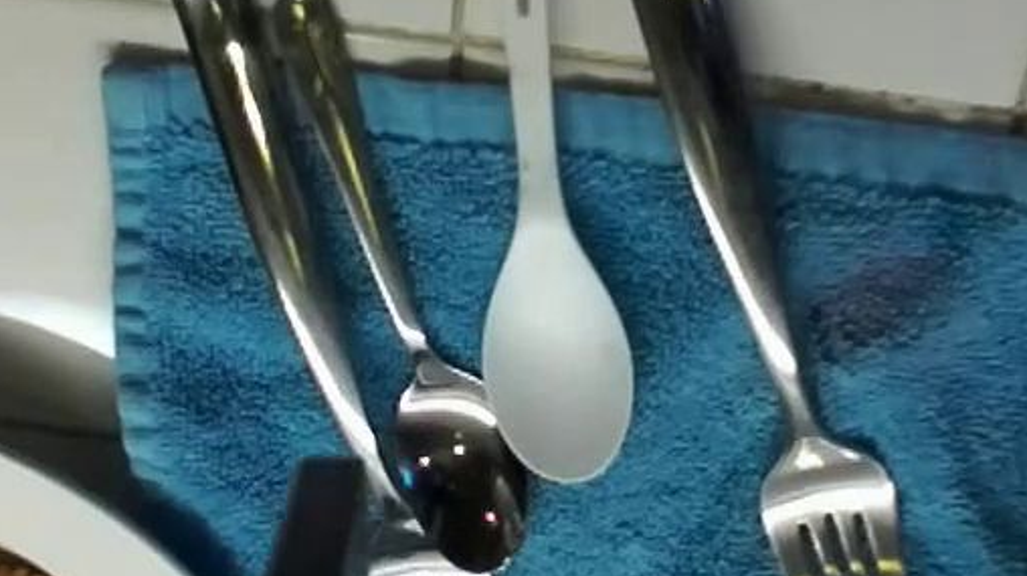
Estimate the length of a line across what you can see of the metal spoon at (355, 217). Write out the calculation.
Real size ~ 12.6 cm
Edge pixels: (272, 14), (499, 564)
Apparent size = sqrt((499 - 272)**2 + (564 - 14)**2) = 595 px
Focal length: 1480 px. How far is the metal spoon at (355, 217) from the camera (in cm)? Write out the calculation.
Distance = focal length * real size / apparent size = 1480 * 12.6 / 595 = 31.3 cm
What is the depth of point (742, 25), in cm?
28.3
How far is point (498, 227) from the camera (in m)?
0.304
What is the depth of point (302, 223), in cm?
30.6
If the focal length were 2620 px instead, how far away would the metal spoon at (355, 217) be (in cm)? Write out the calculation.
Distance = focal length * real size / apparent size = 2620 * 12.6 / 595 = 55.5 cm
